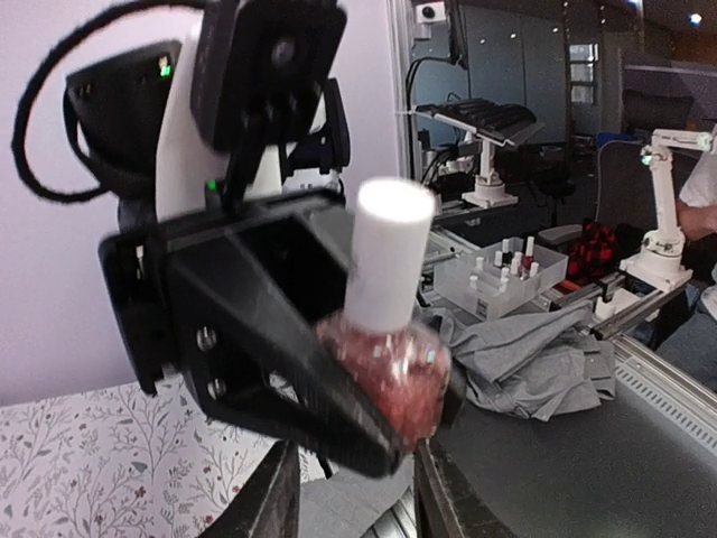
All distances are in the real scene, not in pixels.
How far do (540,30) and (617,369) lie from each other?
4.251 metres

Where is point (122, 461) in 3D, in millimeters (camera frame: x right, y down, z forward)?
(-346, 293, 444)

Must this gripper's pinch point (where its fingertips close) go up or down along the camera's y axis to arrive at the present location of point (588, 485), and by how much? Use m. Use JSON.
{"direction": "down", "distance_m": 0.219}

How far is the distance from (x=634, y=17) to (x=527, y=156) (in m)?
2.322

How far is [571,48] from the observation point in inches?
134.92

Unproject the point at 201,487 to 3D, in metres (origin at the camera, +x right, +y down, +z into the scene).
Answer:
(-0.202, 0.293, 0.416)

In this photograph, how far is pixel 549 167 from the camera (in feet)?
9.496

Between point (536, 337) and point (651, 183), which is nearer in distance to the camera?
point (536, 337)

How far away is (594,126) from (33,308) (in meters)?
5.107

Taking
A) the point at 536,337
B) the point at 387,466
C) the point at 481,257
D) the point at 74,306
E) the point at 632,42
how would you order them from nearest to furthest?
1. the point at 387,466
2. the point at 536,337
3. the point at 74,306
4. the point at 481,257
5. the point at 632,42

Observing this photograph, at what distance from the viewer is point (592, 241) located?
47.50 inches

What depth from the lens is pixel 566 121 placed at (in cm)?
382.5

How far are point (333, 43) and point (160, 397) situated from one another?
649 millimetres

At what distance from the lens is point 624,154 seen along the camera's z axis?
3.913ft

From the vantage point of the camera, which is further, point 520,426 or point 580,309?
point 580,309

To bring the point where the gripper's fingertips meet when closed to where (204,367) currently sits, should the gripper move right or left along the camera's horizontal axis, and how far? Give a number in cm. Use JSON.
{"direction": "left", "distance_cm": 4.7}

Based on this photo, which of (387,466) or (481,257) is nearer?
(387,466)

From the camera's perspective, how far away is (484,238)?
1.225m

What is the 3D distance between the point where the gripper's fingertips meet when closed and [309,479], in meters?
0.405

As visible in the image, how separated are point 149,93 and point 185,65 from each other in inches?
2.35

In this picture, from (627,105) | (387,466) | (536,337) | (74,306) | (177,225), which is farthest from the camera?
(627,105)

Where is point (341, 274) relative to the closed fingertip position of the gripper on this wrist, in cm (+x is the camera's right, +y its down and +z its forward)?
(-0.4, -4.9, 1.7)

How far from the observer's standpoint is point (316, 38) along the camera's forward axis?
95 millimetres

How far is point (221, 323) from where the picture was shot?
9.5 cm

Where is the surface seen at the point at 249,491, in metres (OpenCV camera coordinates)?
(-0.021, 0.046, 0.066)

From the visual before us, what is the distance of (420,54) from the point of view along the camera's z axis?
2.024ft
